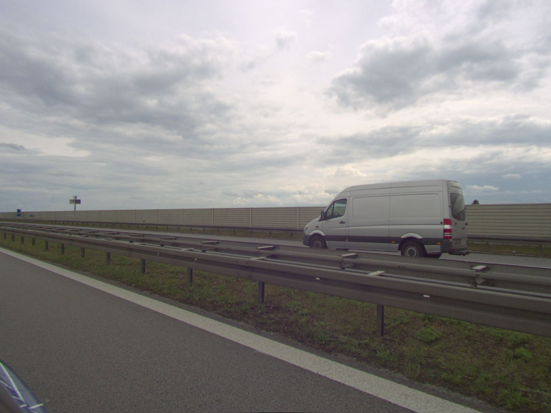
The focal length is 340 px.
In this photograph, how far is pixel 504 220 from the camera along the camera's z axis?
29.7 feet

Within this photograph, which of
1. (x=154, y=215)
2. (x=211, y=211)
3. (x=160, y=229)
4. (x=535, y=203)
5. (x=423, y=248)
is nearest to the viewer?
(x=535, y=203)

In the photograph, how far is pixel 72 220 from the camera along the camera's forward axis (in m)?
55.6

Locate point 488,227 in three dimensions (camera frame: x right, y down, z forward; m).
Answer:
(5.80, 0.55, 9.30)

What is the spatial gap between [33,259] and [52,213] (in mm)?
61710

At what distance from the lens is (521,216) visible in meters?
8.83

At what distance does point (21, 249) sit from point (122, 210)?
32.1 meters

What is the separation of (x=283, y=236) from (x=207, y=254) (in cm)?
1280

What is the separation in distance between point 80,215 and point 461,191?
56184 millimetres

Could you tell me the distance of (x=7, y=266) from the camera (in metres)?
9.59

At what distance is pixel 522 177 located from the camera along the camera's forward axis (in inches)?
351

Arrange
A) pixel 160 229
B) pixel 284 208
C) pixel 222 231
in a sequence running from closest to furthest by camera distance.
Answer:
1. pixel 284 208
2. pixel 222 231
3. pixel 160 229

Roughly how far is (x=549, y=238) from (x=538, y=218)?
530 mm

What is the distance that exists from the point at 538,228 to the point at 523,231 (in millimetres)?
311

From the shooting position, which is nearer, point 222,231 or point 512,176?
point 512,176

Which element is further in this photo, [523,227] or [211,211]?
[211,211]

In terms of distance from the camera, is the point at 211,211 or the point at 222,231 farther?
the point at 211,211

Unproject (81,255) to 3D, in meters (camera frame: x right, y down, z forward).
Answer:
(-6.04, 1.48, 10.81)

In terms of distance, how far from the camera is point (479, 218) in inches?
372

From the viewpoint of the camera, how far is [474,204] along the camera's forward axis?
9582mm

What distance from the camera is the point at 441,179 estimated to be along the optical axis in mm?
10364

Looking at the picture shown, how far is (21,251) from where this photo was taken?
13117mm

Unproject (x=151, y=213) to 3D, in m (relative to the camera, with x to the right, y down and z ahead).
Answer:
(-14.08, 0.74, 39.25)
